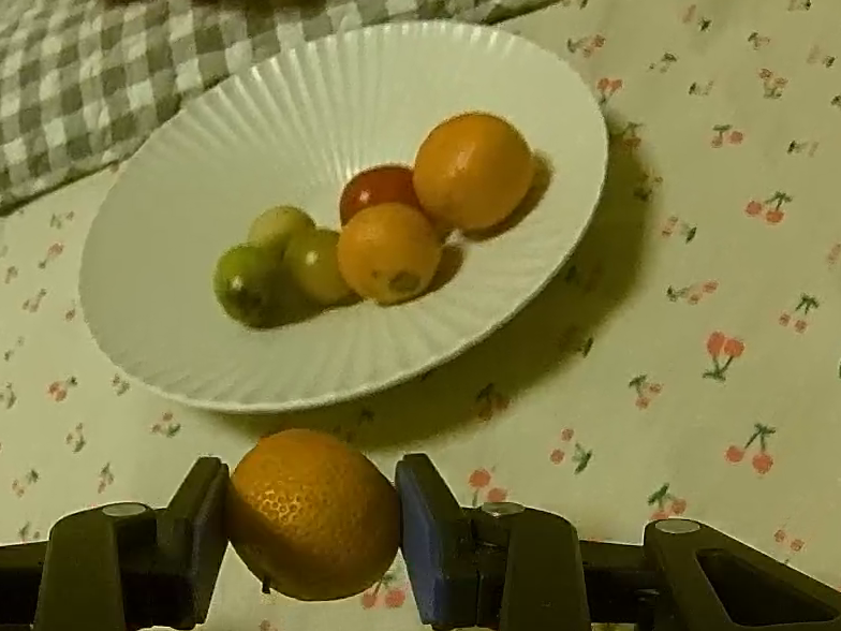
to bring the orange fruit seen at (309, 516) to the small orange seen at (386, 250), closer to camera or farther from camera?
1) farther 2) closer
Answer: 1
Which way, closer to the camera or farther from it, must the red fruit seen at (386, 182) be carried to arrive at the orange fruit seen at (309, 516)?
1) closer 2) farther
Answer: 1
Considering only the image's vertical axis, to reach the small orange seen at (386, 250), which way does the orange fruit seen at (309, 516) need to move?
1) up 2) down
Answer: 1
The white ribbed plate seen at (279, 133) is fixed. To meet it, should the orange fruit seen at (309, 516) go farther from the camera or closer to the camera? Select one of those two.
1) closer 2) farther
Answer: 2
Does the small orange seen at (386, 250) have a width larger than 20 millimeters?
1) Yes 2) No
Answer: 1
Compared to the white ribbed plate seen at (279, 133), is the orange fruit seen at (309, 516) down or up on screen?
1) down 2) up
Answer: 1
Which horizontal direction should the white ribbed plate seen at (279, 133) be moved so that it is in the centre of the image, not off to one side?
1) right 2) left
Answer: 1
